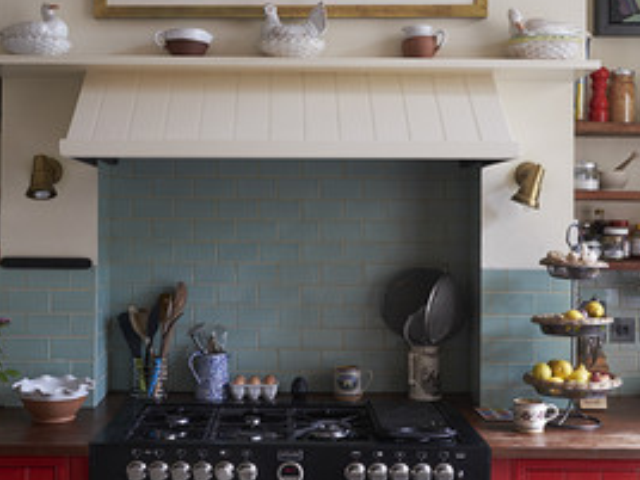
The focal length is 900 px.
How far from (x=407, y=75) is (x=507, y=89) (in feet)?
1.41

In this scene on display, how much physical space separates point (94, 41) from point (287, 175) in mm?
979

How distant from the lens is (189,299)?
3829mm

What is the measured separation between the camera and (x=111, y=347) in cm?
382

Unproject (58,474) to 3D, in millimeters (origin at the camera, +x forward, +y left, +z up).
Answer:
(2996, 872, -777)

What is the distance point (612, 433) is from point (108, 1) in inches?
96.5

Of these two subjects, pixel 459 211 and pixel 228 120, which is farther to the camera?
pixel 459 211

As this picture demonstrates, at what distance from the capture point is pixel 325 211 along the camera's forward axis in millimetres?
3845

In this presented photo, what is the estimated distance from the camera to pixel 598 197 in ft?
12.1

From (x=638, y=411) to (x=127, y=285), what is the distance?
84.4 inches

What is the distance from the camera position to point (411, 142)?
3125mm

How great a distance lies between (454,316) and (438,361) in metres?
0.20

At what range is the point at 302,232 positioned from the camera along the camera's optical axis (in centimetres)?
384

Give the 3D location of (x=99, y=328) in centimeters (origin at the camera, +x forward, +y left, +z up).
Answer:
(356, 88, -35)

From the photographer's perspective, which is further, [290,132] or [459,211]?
[459,211]

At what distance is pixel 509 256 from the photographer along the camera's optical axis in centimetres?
353

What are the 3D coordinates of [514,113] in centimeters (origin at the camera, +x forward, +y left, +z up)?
(351, -76, 50)

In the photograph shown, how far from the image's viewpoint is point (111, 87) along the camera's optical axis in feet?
10.7

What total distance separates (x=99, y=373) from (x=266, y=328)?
0.72 m

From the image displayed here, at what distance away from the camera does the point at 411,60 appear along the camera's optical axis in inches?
126
